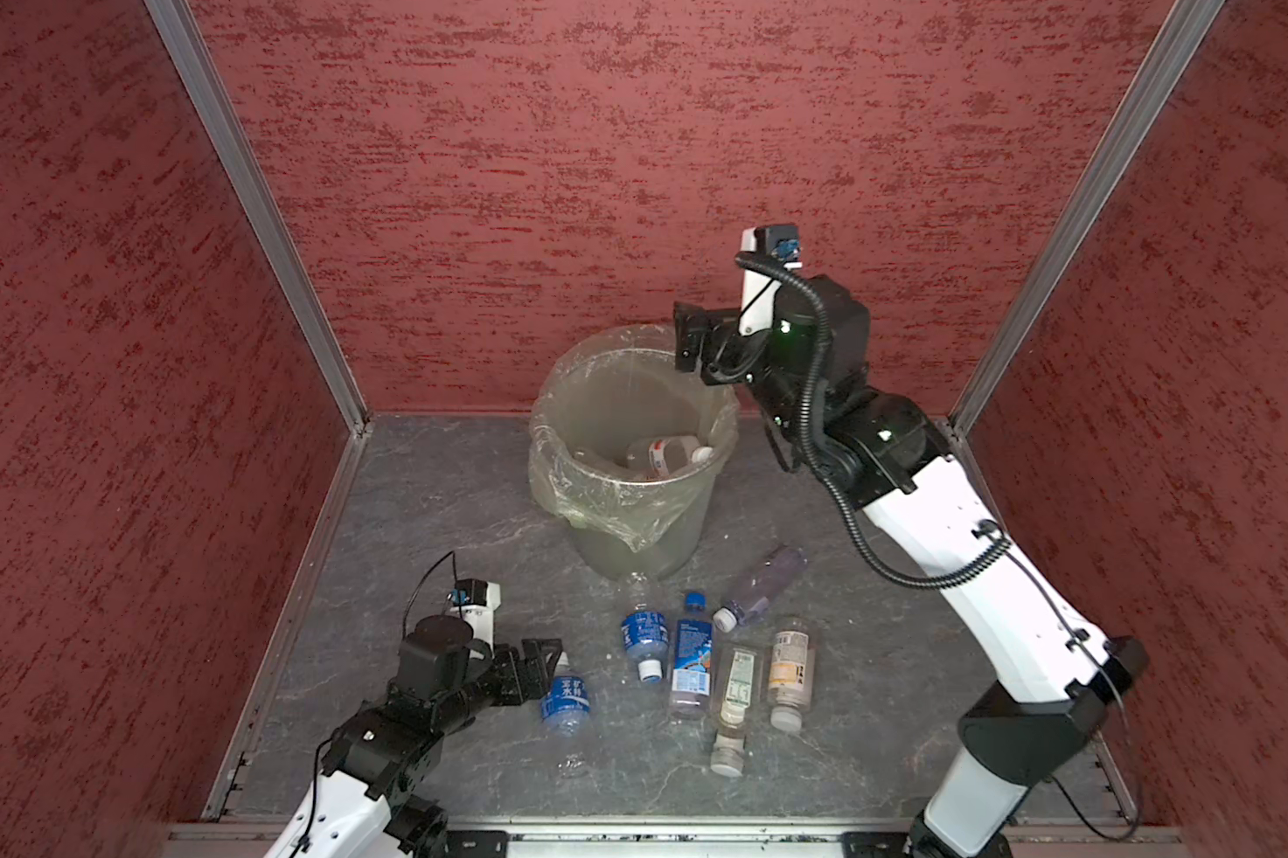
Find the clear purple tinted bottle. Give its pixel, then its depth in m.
(786, 564), 1.015 m
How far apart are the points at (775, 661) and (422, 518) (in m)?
0.62
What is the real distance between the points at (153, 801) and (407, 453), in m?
0.63
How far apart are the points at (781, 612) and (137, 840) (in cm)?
86.3
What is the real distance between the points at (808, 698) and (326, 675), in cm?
68.4
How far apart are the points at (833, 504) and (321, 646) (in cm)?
80.5
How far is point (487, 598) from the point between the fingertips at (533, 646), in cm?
11.6
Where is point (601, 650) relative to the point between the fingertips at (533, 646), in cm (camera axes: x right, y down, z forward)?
8.1, 3.7, 12.0
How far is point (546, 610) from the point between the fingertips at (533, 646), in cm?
16.5
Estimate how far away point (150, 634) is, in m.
0.75
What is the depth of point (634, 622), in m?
0.90
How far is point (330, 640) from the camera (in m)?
0.95
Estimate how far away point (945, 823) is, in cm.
63.7
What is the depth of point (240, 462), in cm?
91.5
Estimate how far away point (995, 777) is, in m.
0.51
